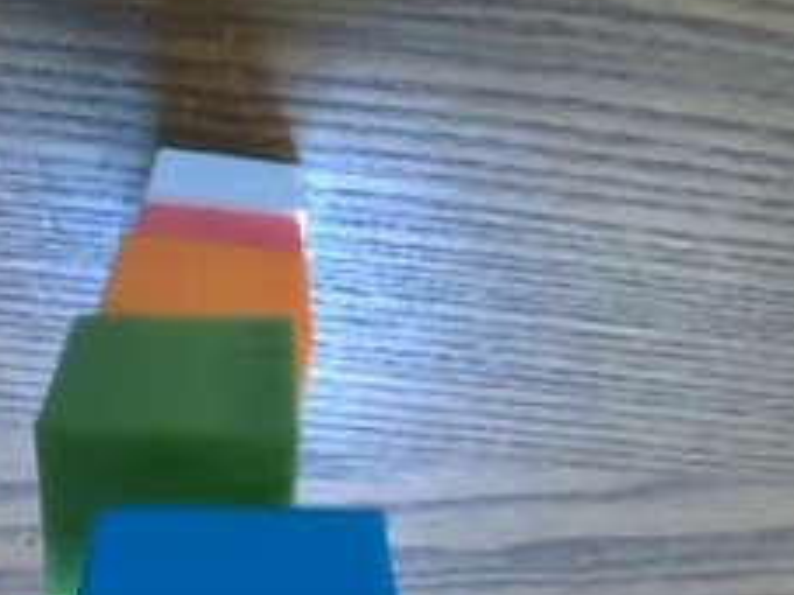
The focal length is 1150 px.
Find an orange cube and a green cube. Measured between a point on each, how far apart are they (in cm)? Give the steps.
Orange cube: at (260, 288), depth ~ 15.6 cm
Green cube: at (169, 414), depth ~ 11.6 cm
Gap in the image plane ~ 1.8 cm
Depth gap = 15.6 - 11.6 = 4.0 cm
Distance = sqrt(gap in the image plane**2 + depth gap**2) = sqrt(1.8**2 + 4.0**2) = 4.4 cm
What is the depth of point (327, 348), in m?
0.220
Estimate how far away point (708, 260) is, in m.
0.212
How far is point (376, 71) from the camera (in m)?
0.198
